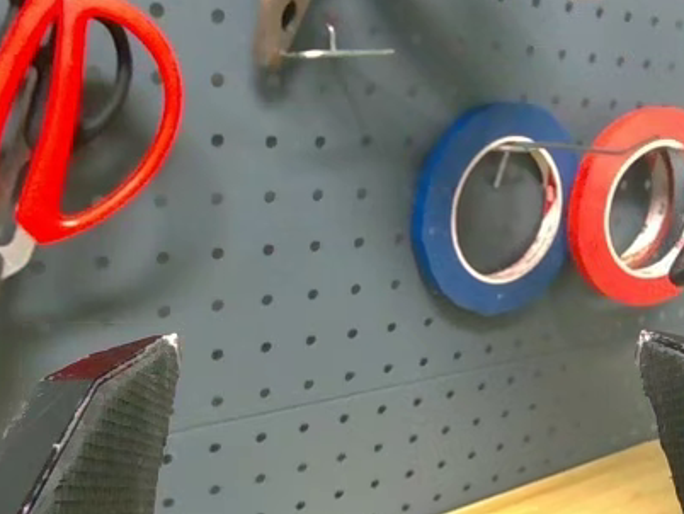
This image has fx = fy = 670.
The point at <591, 445> vs the point at <502, 152>: is the first one nearer the camera? Return a boolean.
false

The point at <279, 21> vs the point at <606, 159>: is the first one nearer the camera? Return a boolean.
true

The point at <422, 2> vs the point at <509, 312>: is the first one nearer the camera? Return a boolean.
true

